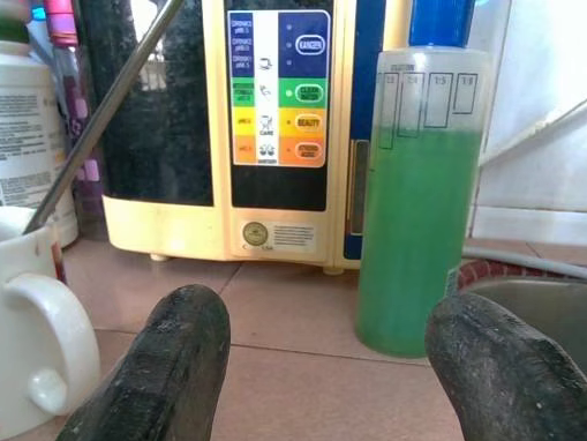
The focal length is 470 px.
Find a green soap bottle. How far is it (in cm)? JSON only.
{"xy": [418, 196], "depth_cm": 24.4}
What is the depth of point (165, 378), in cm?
6.8
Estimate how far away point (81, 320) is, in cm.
19.2
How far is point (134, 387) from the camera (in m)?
0.07
